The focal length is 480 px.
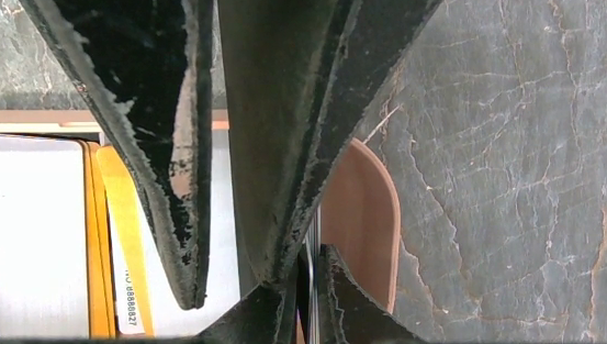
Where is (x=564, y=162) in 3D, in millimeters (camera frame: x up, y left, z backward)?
(4, -119, -214)

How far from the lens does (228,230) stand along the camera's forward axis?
185mm

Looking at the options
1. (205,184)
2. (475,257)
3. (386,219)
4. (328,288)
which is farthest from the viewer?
(475,257)

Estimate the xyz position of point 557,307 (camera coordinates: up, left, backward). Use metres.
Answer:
(-0.068, -0.128, -0.233)

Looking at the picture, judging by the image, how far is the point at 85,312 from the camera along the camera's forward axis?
188mm

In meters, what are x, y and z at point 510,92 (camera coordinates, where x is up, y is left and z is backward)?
(0.034, -0.089, -0.203)

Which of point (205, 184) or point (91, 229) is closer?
point (205, 184)

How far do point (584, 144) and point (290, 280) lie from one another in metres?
0.175

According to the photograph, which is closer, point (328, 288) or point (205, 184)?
point (205, 184)

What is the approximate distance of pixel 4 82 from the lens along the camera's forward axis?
178 millimetres

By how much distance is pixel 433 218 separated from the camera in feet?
0.698

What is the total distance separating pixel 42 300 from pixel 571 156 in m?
0.234

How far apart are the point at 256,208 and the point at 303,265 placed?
0.025m

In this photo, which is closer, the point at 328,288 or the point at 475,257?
the point at 328,288

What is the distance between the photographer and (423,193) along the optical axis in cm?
20.9

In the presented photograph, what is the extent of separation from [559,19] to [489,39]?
32 mm

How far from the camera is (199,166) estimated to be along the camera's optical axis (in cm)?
6.7

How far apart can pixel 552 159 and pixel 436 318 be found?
0.300 ft

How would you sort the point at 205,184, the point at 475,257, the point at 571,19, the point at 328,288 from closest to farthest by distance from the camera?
the point at 205,184 → the point at 328,288 → the point at 571,19 → the point at 475,257

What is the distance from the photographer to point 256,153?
3.48 inches

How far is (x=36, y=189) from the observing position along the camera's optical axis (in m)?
0.175

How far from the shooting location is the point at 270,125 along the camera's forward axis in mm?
78
